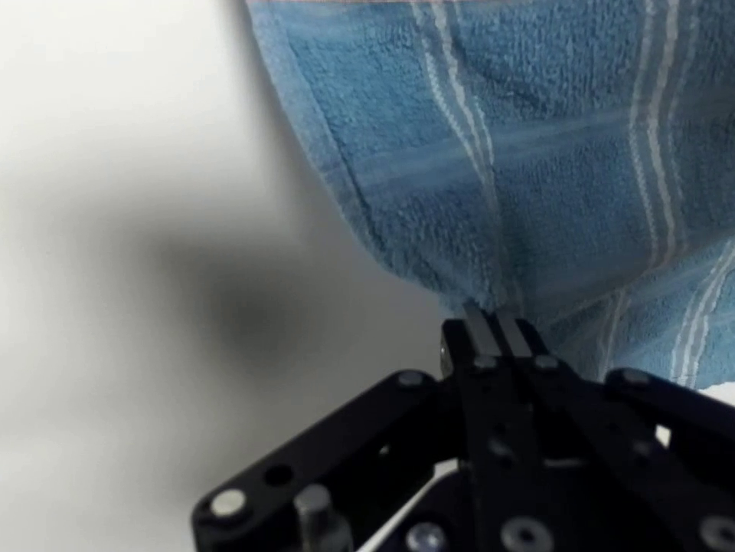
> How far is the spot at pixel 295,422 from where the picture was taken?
It's about 27.9 cm away.
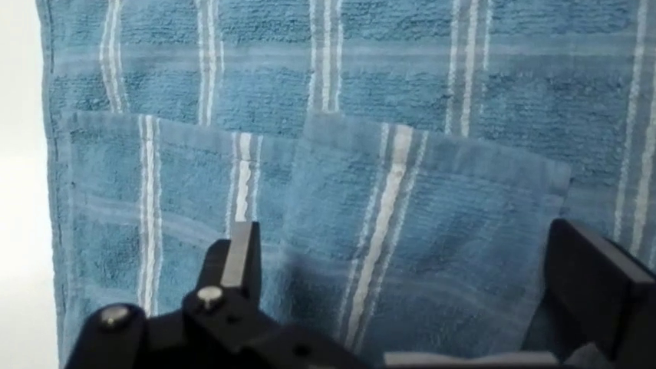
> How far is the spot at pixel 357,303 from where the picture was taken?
It's about 19.9 cm away.
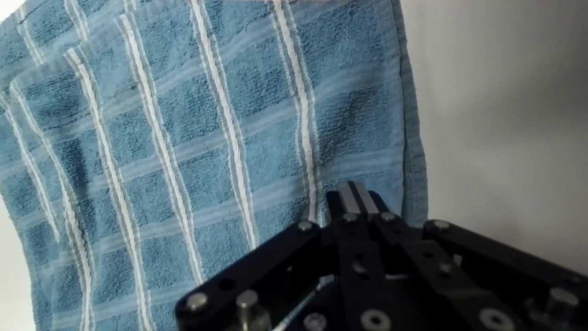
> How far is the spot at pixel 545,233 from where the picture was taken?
It's about 16.5 cm away.
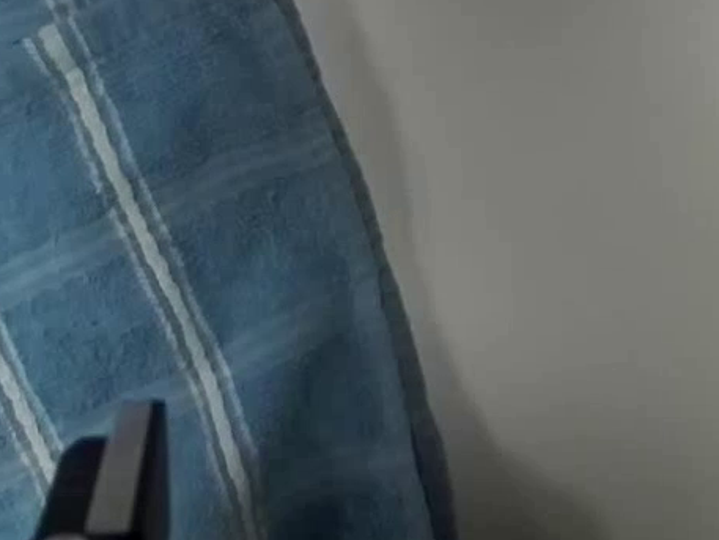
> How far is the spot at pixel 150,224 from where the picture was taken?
It's about 30.1 cm away.
